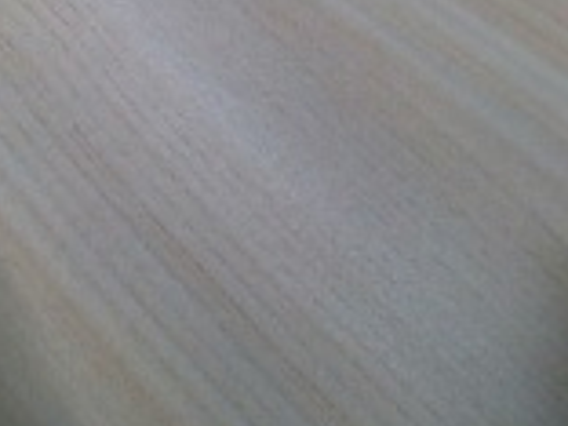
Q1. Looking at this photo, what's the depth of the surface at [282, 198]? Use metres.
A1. Close to 0.107 m.

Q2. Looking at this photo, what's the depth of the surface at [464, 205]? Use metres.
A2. Close to 0.109 m.

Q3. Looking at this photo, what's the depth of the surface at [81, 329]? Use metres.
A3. Close to 0.097 m.

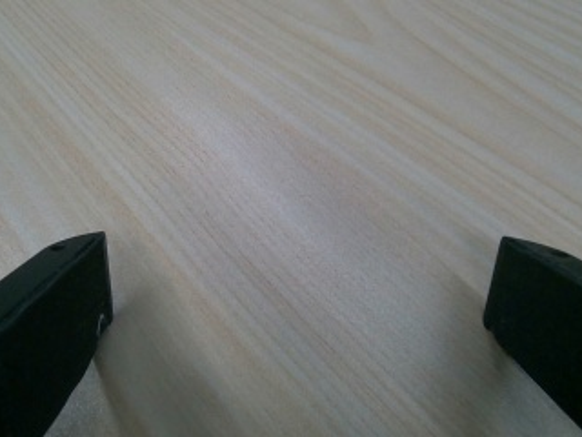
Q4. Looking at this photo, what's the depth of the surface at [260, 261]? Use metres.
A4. Close to 0.104 m.

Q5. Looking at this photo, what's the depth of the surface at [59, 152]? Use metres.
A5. Close to 0.116 m.

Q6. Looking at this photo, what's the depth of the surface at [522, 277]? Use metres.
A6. Close to 0.078 m.

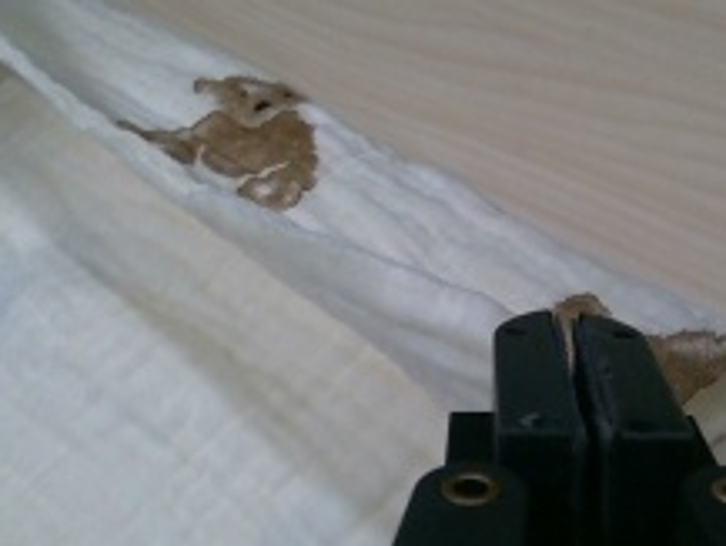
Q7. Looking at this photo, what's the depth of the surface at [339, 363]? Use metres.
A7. Close to 0.197 m.

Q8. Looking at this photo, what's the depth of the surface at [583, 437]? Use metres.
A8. Close to 0.073 m.

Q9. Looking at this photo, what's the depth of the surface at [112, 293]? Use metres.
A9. Close to 0.235 m.

